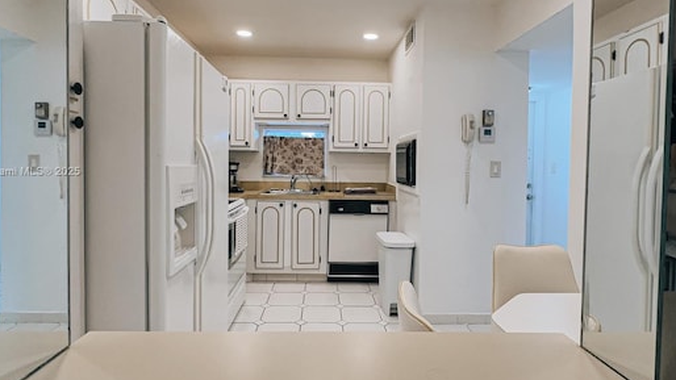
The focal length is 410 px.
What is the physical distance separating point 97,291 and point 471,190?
2693mm

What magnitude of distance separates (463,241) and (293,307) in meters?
1.59

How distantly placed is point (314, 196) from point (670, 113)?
155 inches

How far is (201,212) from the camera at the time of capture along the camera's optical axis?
2.03 metres

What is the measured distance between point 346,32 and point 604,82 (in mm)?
3532

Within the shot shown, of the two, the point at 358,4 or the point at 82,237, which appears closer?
the point at 82,237

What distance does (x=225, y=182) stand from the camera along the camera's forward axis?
261 cm

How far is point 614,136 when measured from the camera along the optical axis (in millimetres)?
657

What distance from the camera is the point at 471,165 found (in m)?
3.35

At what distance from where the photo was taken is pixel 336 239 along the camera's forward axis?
4.42m

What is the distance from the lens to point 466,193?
3.35 metres

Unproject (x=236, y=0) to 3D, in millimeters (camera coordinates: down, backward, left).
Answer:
(-1502, -3175, 809)

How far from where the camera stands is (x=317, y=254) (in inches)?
176

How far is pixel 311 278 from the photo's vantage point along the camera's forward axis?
4559mm

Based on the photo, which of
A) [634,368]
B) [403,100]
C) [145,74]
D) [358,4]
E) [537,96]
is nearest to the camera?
[634,368]

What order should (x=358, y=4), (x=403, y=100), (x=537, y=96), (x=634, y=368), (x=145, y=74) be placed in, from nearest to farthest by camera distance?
(x=634, y=368)
(x=145, y=74)
(x=358, y=4)
(x=403, y=100)
(x=537, y=96)

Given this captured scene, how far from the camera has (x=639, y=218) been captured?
634 millimetres

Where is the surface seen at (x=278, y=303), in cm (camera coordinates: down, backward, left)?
(104, -382, 55)

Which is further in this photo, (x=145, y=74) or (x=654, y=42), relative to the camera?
(x=145, y=74)

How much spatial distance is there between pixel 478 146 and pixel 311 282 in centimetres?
229

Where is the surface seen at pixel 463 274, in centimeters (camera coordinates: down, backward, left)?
(68, -339, -102)

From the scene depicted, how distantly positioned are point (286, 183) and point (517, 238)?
2783mm
